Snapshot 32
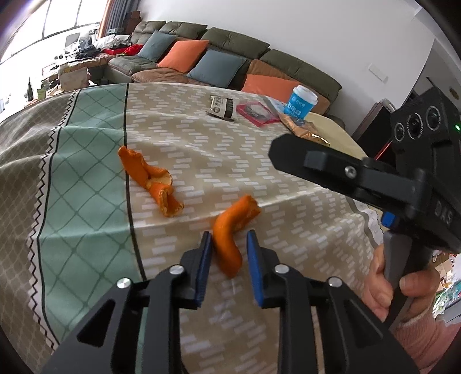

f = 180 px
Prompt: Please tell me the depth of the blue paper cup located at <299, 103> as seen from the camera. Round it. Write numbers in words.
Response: thirty centimetres

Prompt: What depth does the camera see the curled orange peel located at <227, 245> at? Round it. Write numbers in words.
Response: eleven centimetres

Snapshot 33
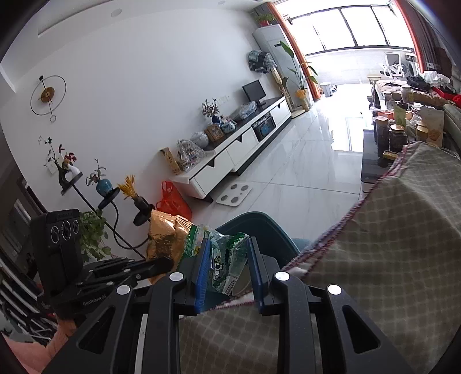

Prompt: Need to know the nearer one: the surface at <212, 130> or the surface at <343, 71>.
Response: the surface at <212, 130>

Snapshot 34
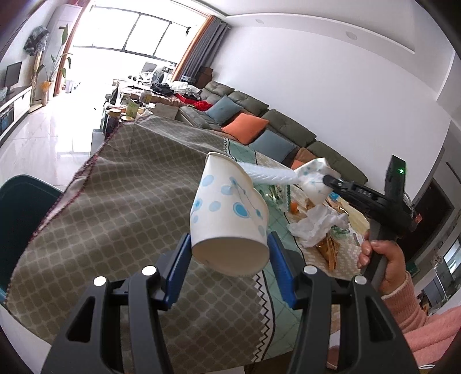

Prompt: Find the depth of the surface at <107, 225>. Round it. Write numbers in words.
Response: eleven centimetres

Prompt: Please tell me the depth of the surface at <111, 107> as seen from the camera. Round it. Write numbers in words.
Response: ninety-five centimetres

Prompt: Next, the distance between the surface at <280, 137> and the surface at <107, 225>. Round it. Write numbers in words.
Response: one hundred seventy-two centimetres

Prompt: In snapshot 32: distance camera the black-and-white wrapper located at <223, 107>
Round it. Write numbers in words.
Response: twenty-two centimetres

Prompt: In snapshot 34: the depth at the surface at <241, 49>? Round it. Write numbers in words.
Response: two hundred thirty-nine centimetres

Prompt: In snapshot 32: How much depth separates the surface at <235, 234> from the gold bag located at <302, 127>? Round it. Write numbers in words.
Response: fifteen centimetres

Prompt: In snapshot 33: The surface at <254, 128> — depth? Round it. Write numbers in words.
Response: one hundred eighty-one centimetres

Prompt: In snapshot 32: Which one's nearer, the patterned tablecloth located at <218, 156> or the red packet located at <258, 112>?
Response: the patterned tablecloth

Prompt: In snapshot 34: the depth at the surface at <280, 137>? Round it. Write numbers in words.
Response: one hundred sixty-three centimetres

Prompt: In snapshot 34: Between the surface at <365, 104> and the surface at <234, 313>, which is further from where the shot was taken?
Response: the surface at <365, 104>

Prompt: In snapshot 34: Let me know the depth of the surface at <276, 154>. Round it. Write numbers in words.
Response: one hundred fifty-eight centimetres

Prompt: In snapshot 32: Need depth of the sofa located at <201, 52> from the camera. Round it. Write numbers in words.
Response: one hundred sixteen centimetres

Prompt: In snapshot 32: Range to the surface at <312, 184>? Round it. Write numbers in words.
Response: nineteen centimetres

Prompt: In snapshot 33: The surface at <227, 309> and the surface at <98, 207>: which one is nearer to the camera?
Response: the surface at <227, 309>

